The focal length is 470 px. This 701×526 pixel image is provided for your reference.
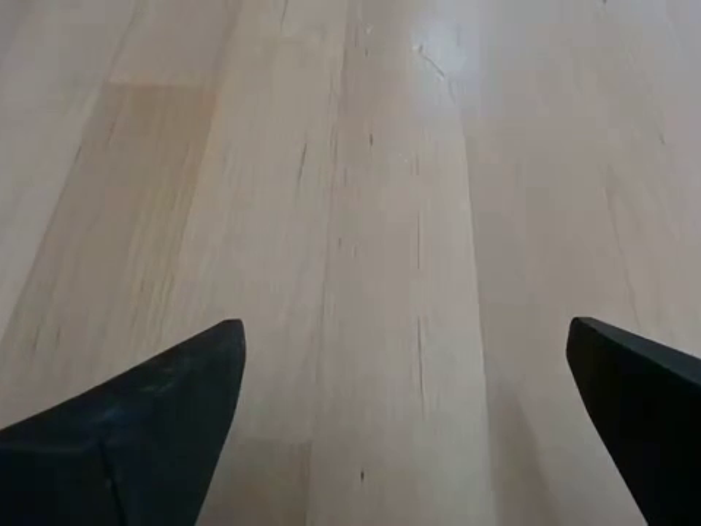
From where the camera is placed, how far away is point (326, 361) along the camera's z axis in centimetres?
13.7

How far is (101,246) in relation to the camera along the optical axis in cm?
15.8

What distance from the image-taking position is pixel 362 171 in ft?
0.554

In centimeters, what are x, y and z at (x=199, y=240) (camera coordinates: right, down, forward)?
(-5.0, -0.7, 15.8)

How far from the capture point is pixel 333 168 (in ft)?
0.557

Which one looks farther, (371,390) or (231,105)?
(231,105)

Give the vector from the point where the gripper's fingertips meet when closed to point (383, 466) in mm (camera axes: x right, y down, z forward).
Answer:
(-5, 34, 15)

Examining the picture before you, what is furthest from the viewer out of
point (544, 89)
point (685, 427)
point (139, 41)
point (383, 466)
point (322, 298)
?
point (139, 41)

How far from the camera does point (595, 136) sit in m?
0.173

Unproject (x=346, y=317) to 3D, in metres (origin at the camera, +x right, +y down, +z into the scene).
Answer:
(-0.001, 0.016, 0.143)

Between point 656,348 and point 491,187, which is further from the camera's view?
point 491,187

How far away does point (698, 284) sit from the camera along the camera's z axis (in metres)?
0.144

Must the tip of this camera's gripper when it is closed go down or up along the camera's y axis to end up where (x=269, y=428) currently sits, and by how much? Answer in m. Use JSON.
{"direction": "down", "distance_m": 0.026}

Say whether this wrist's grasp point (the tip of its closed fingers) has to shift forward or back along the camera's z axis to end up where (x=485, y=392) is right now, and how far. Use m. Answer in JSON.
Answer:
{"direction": "forward", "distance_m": 0.023}

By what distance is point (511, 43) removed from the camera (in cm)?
19.8

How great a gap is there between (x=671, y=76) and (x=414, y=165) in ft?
0.375

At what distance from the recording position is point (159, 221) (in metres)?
0.162

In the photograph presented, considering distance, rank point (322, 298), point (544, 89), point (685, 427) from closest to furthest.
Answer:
point (685, 427)
point (322, 298)
point (544, 89)

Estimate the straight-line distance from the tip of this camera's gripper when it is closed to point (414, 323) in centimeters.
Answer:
3.3

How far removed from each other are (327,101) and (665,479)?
0.159m

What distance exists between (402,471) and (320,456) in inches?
0.86

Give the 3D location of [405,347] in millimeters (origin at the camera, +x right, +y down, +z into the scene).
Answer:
(16, 25, 139)

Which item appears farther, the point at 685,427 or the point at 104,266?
the point at 104,266

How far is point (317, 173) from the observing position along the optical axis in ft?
0.555

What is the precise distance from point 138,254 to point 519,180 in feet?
0.430

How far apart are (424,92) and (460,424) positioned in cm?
12.5

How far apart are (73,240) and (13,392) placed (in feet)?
0.165
